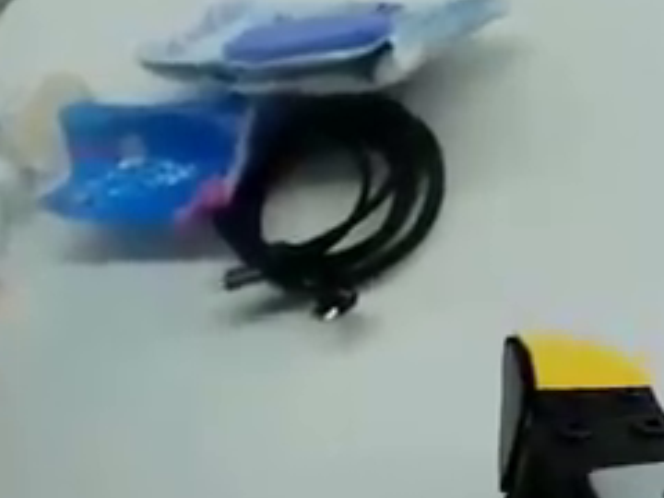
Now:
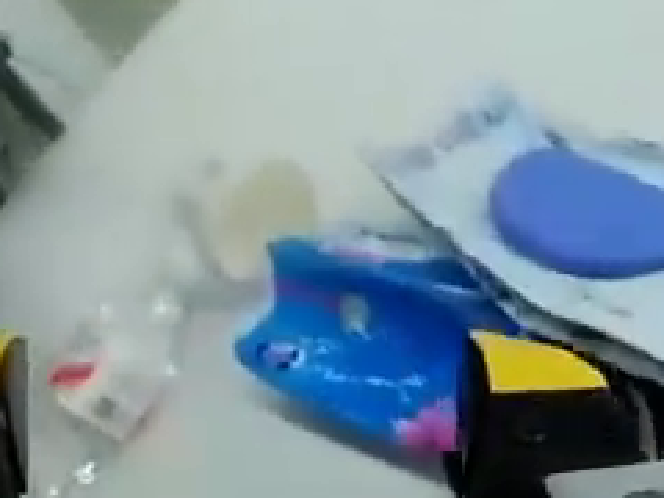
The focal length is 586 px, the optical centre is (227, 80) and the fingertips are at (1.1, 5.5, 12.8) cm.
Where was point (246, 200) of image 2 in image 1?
[42, 99]
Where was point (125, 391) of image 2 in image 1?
out of view
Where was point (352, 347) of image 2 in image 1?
[135, 172]
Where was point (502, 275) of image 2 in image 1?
[227, 65]
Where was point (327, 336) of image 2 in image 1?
[115, 172]
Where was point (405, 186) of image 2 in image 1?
[161, 60]
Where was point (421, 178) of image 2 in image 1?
[175, 54]
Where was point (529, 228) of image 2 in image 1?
[252, 49]
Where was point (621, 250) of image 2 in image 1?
[324, 42]
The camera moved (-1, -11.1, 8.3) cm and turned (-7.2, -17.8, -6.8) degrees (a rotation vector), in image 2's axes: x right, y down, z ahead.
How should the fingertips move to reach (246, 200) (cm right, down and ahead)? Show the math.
In image 1: (42, 99)
Lens distortion: small
Without the rotation = (42, 99) rotated by (7.2, 17.8, 6.8) degrees = (233, 15)
Parallax in y = 15 - 200 = -185 px
Pixels from centre = 15 - 80 = -65 px
Depth = (focal length * move down - pixels from centre * move ahead) / parallax = (586 * (-11.1) - (-65) * 8.3) / (-185) = (-6504.6 - (-539.5)) / (-185) = -5965.1 / (-185) = 32.2 cm
Right of the camera = (x - centre x) * depth / focal length = (246 - 227) * 32.2 / 586 = 1.0 cm
Down from the camera = (y - centre y) * depth / focal length = (200 - 80) * 32.2 / 586 = 6.6 cm
Offset = (right, down, depth) - fingertips = (1.0, 6.6, 32.2) - (1.1, 5.5, 12.8) = (-0.1, 1.1, 19.4) cm
Is that point where the fingertips would close? no
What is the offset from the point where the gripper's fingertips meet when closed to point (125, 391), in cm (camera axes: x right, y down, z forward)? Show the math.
In image 1: out of view, so can't triangulate
Estimated depth: about 28.3 cm
Right of the camera: about -5.5 cm
Down from the camera: about 16.9 cm
Offset = (right, down, depth) - fingertips = (-5.5, 16.9, 28.3) - (1.1, 5.5, 12.8) = (-6.6, 11.4, 15.5) cm
Is that point where the fingertips would close? no
